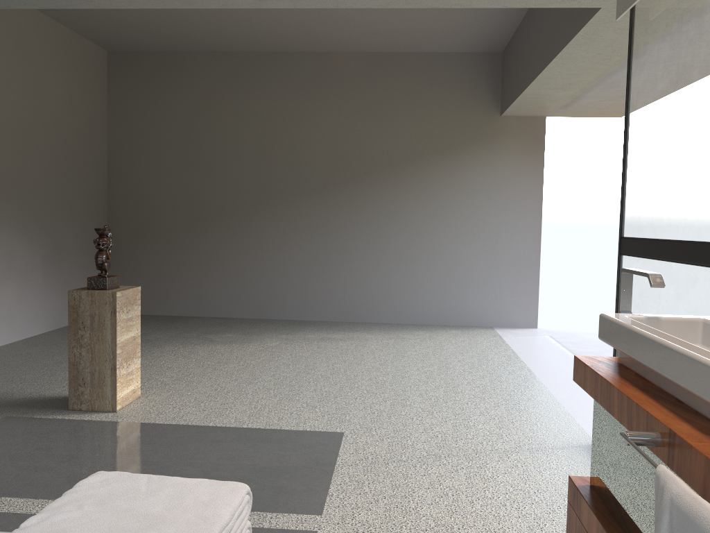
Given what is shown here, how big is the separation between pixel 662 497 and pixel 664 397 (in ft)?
1.56

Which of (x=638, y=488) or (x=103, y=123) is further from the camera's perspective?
(x=103, y=123)

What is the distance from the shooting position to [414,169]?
22.3 feet

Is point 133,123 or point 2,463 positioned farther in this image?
point 133,123

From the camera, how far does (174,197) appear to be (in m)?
7.03

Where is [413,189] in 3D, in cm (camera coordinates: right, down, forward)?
(65, -79, 682)

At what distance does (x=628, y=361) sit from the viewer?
1.82 m

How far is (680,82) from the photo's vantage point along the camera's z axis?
8.01 metres

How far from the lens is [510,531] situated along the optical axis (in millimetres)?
2265

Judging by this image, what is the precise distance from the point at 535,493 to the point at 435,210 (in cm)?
449

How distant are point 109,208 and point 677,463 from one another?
688 cm

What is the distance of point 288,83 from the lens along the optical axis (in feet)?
22.5

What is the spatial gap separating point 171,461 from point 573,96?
15.2 feet

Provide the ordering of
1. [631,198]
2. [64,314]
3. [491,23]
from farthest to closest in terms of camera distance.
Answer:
1. [64,314]
2. [491,23]
3. [631,198]

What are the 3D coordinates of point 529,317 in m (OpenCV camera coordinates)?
(1.93, 0.63, 6.81)

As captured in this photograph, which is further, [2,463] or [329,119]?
[329,119]

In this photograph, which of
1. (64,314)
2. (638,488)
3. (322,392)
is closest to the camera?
(638,488)

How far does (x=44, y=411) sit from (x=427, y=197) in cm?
446

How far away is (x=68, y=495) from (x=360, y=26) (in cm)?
554

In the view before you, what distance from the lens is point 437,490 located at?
2605 millimetres

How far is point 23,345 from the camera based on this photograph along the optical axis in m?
5.28

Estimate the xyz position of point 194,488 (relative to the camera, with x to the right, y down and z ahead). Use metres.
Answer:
(-0.29, 0.42, 1.12)

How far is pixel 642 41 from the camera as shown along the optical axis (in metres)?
7.68
